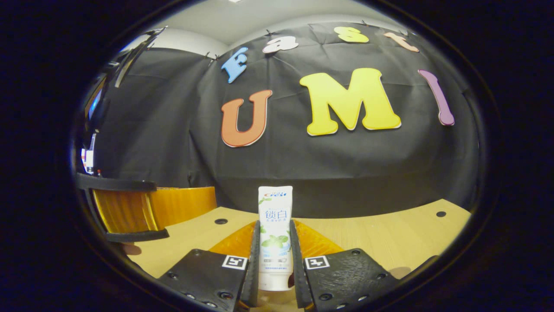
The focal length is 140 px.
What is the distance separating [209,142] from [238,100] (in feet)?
0.999

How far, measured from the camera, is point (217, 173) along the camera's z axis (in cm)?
64.1

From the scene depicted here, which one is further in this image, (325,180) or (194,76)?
(194,76)

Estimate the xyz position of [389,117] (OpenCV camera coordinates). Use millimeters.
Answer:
(392, -167, 347)

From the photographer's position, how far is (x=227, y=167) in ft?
2.044

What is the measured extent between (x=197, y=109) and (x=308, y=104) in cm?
74.5

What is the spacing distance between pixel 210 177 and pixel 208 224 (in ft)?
1.014

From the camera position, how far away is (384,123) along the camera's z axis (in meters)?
0.359

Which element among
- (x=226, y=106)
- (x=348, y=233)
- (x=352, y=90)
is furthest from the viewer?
(x=226, y=106)

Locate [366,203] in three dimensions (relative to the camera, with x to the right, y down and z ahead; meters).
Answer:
(0.304, 0.170, 0.387)

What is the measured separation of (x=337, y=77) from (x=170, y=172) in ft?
3.573

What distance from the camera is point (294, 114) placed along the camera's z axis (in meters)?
0.532

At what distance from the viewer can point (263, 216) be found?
0.129 m

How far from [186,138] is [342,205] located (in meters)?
0.981

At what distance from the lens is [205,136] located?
70.3 cm

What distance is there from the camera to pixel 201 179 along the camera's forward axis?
693mm

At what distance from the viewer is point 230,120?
26.31 inches

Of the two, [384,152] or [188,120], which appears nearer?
[384,152]

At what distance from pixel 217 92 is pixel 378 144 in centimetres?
95.2

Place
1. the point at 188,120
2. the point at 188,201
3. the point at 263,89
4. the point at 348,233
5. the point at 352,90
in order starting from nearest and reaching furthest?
the point at 348,233 → the point at 352,90 → the point at 188,201 → the point at 263,89 → the point at 188,120

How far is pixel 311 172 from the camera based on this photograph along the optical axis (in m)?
0.466

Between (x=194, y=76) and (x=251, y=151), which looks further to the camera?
(x=194, y=76)

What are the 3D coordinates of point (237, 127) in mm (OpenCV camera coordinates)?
(-200, -180, 647)
